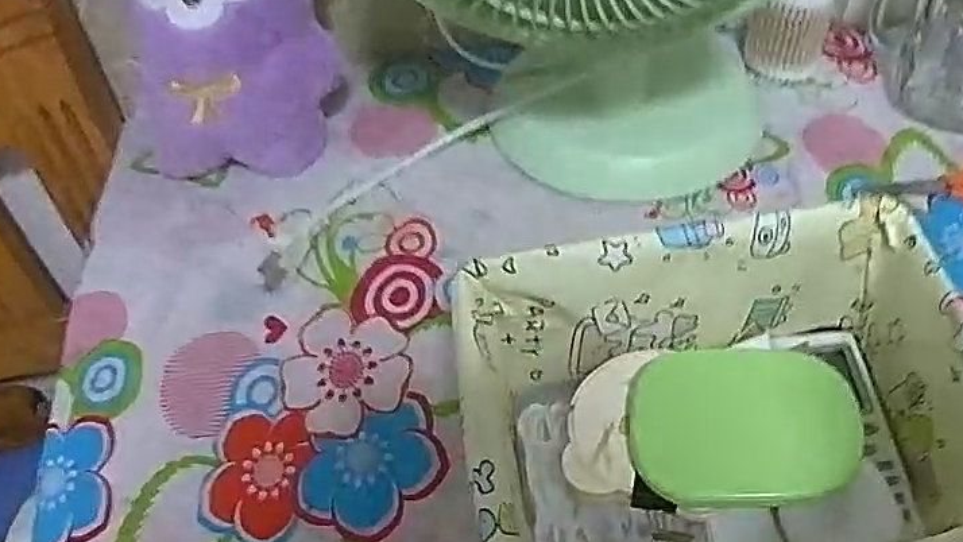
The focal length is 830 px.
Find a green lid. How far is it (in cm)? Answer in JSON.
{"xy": [718, 426], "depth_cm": 31.6}
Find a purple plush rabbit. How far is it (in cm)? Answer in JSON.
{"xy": [238, 66], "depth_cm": 42.7}
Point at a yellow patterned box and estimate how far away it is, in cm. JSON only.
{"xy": [537, 316], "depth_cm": 34.5}
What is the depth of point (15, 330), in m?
0.64
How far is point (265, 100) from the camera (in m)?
0.45
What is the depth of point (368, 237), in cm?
46.0
